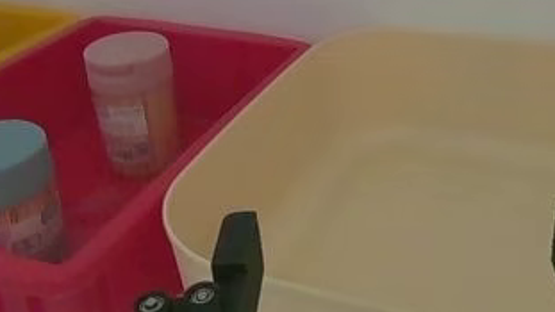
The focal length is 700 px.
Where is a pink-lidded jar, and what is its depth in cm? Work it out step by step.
Pixel: (129, 63)
Edges: (97, 111), (174, 97)
Span in the image = √((174 - 97)² + (111 - 97)²) = 78 px
Real span ≈ 4.5 cm
Distance from the camera = focal length × real span / span in the image = 700 × 4.5 / 78 = 40.4 cm
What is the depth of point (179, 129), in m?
0.482
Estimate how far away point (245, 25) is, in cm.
50.6
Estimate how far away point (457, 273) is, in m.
0.370
